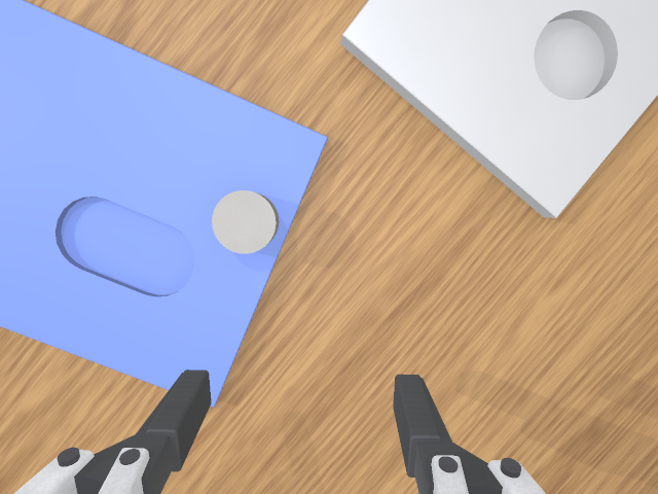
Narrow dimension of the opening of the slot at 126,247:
39 mm
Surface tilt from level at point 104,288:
0 deg
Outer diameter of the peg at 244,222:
30 mm
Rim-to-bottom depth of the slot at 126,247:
5 mm
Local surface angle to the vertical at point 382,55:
90 deg
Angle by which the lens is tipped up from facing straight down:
6 deg
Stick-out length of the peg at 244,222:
18 mm
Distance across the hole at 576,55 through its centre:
44 mm
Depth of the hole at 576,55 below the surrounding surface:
9 mm
